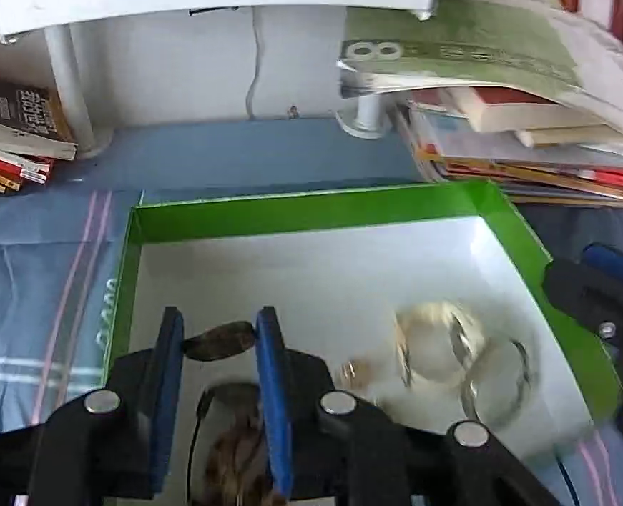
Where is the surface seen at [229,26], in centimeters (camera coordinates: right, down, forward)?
(-8.8, -26.6, 46.2)

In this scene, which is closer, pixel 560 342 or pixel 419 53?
pixel 560 342

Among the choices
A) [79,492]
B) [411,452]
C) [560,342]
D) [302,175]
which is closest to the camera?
[79,492]

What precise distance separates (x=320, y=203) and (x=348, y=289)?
0.240 feet

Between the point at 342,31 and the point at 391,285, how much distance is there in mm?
336

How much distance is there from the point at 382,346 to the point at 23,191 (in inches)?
14.66

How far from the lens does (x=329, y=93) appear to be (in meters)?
0.56

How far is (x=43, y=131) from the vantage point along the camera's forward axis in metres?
0.38

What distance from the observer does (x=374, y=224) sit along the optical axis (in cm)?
33.0

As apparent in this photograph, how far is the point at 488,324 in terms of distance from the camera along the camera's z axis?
1.043 feet

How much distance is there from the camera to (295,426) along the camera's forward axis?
7.8 centimetres

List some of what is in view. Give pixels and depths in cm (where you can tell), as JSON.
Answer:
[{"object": "dark oval bangle", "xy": [221, 344]}, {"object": "green box", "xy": [526, 239], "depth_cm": 29.3}, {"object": "dark beaded bracelet", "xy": [235, 452]}, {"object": "silver ring", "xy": [496, 384]}]

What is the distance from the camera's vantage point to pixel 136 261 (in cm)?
27.9

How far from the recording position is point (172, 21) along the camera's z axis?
442mm

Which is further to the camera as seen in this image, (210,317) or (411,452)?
(210,317)

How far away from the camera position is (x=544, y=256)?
272 millimetres

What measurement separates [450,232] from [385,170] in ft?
0.46

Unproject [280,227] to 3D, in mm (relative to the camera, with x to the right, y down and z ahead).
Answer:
(-22, -18, 312)
